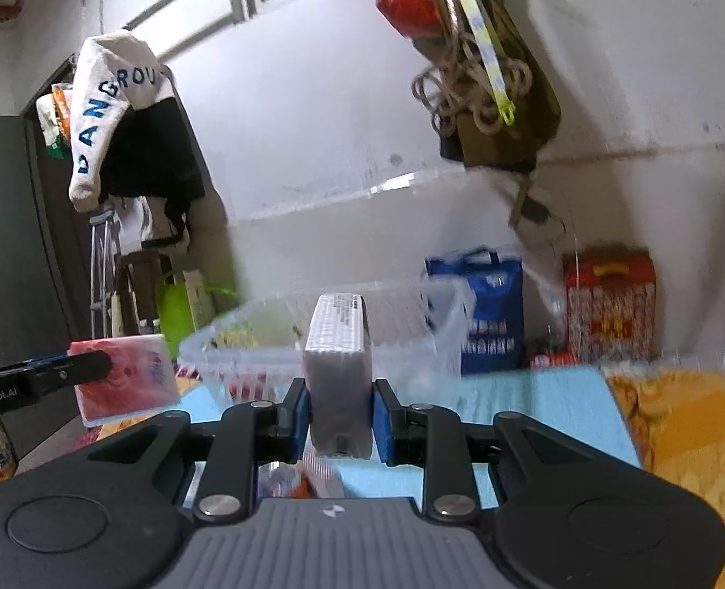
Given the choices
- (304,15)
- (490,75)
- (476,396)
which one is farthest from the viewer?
(304,15)

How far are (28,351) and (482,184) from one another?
8.258 ft

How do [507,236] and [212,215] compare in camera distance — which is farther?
[212,215]

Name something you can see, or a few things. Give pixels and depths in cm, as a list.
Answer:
- tissue pack (337, 364): 11.6 cm

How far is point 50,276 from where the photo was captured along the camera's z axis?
1.992 m

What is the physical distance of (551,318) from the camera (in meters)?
1.027

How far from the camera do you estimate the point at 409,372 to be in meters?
0.298

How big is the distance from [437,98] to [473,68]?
123 mm

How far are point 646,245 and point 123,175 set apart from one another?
58.76 inches

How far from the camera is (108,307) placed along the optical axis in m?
1.523

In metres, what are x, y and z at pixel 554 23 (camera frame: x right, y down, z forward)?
(0.514, -0.705, 0.782)

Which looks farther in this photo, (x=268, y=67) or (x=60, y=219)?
(x=60, y=219)

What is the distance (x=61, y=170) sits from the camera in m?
1.849

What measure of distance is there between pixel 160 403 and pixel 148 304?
4.746 feet

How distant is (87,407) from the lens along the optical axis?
0.200 m

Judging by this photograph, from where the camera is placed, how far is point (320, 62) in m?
1.044

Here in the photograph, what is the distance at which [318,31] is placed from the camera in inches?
39.89

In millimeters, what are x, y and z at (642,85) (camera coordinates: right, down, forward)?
(739, -539, 746)
